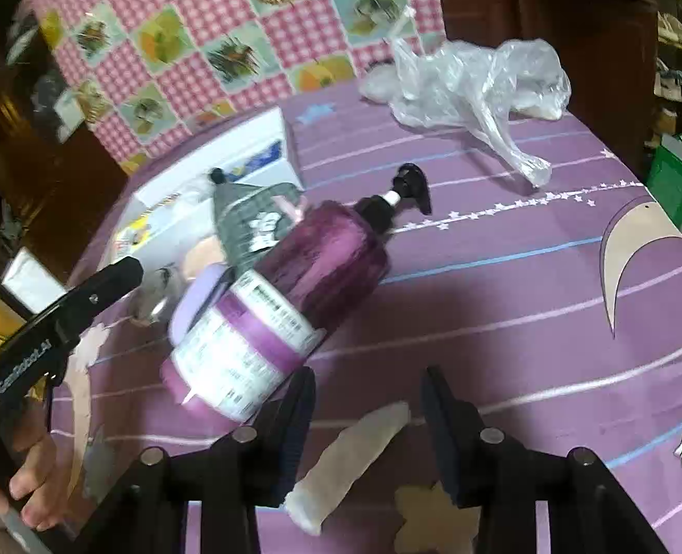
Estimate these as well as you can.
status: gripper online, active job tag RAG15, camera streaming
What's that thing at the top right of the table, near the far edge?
It's a crumpled clear plastic bag.

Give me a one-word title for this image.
Tabletop

Length of the straight line joining the pale rolled cloth at <349, 467> and the purple pump bottle at <287, 307>?
Approximately 79 mm.

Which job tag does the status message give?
Job tag RAG15

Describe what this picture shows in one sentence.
A black gripper reaches over a table with a purple striped cover, with a pump bottle, a white box of small items, a crumpled clear plastic bag and a pale rolled-up item on it.

Work out how far the pale rolled cloth at <349, 467> is from the camera's viewpoint.
I'd estimate 122 mm.

